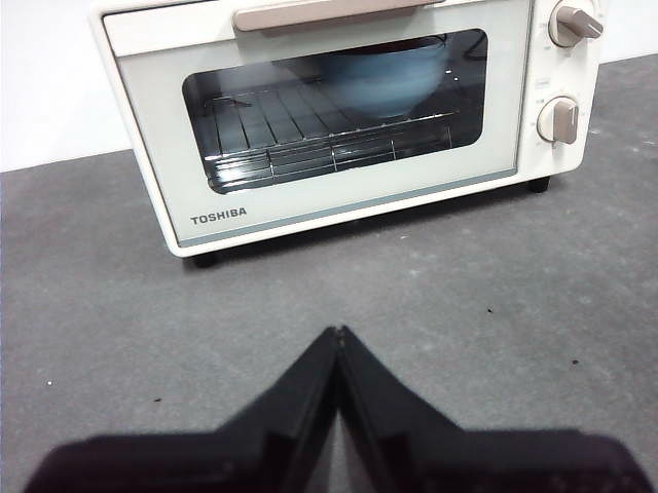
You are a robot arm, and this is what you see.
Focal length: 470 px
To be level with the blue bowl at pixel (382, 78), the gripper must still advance 26.1 cm.
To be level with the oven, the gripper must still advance 25.8 cm.
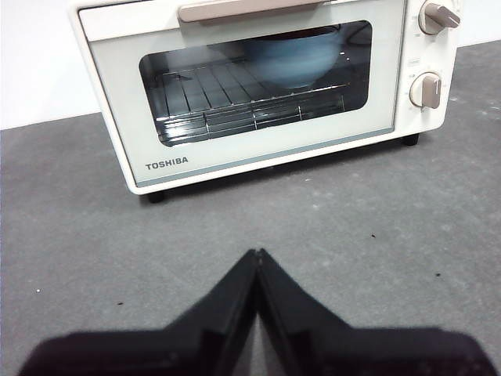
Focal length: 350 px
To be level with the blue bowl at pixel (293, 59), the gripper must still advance 26.1 cm.
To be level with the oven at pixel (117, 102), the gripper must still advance 22.6 cm.
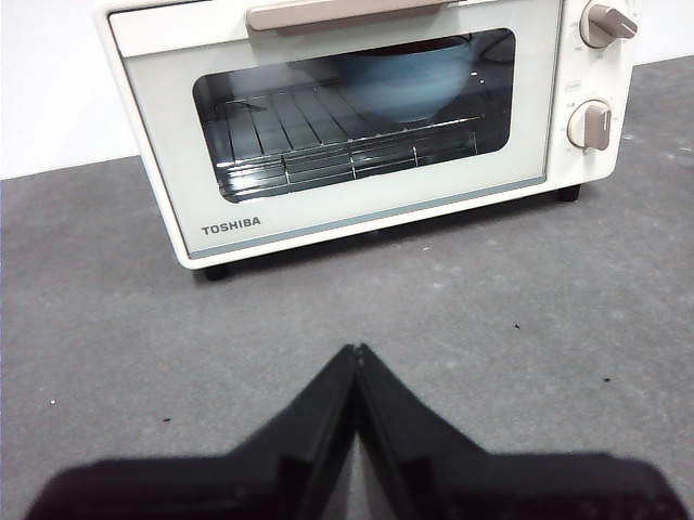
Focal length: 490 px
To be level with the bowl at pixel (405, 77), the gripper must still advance 25.9 cm.
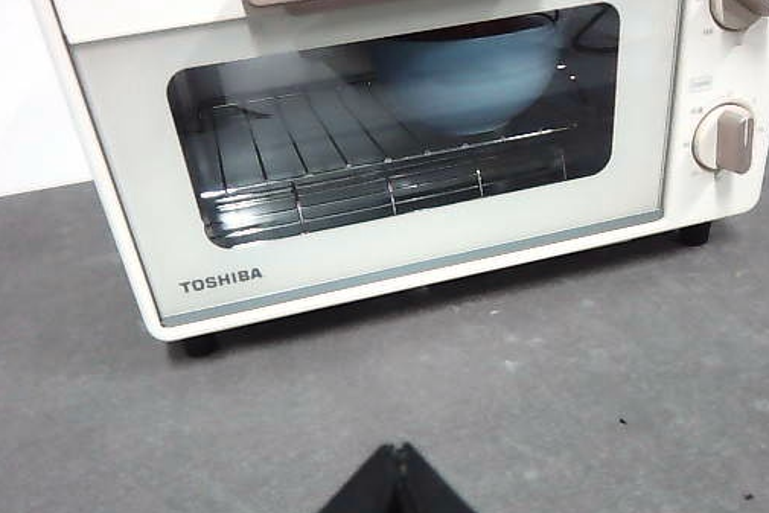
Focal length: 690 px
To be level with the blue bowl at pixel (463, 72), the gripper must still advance 26.0 cm.
